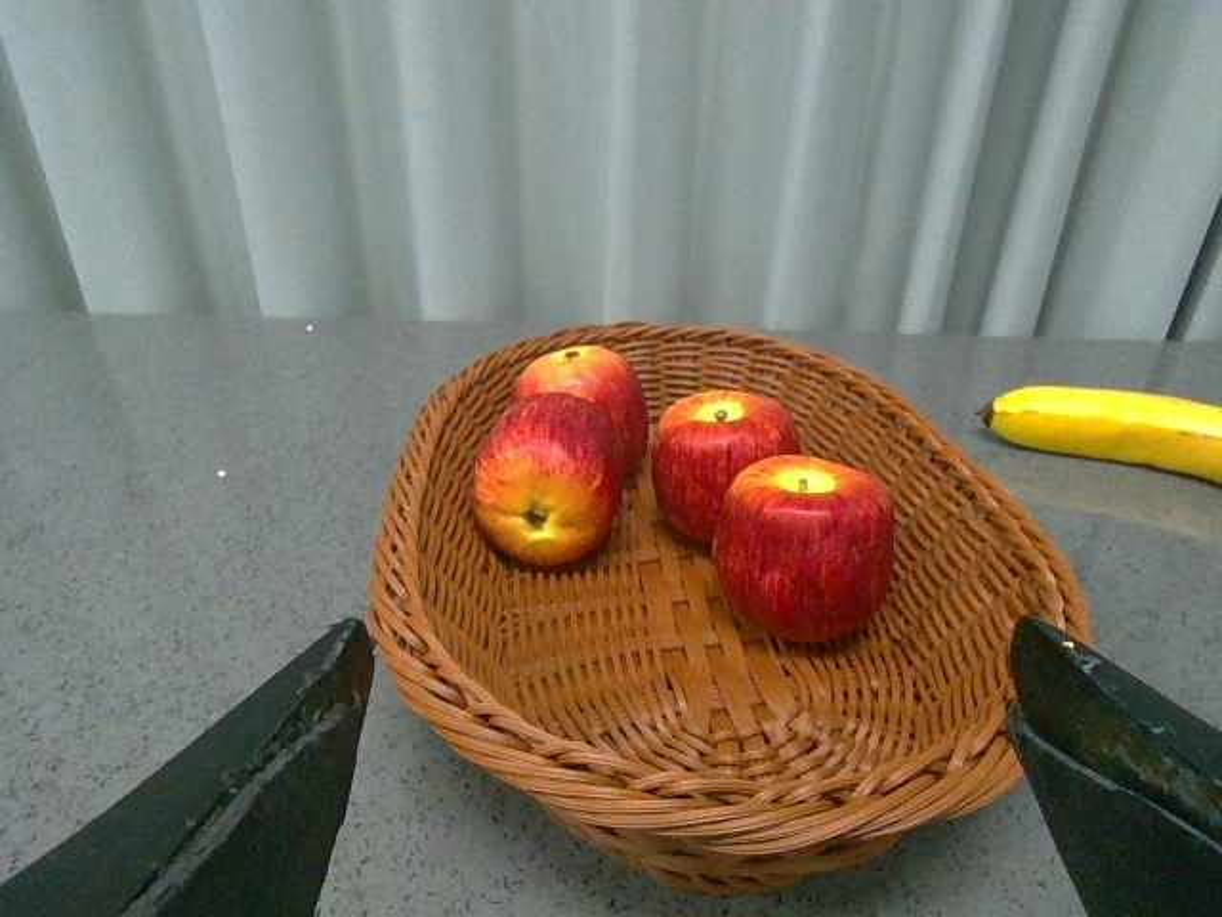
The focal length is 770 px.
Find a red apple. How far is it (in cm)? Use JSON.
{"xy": [548, 459], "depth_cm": 31.1}
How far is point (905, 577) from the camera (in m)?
0.317
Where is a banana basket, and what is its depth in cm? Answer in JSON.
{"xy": [732, 759], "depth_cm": 25.6}
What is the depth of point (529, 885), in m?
0.226
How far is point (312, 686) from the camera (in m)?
0.083
